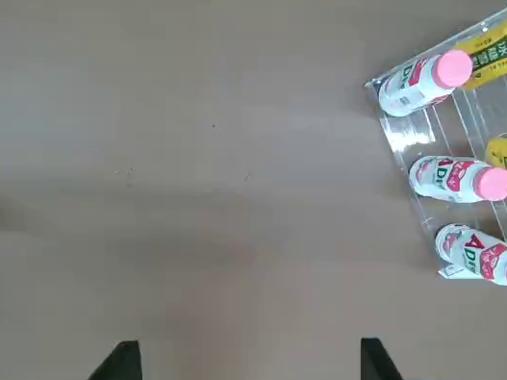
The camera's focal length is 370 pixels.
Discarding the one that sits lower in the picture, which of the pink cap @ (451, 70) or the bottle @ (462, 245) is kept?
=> the pink cap
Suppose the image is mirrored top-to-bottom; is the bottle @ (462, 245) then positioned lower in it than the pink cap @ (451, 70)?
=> no
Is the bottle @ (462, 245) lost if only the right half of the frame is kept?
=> no
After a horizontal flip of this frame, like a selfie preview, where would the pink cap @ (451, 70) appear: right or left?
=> left
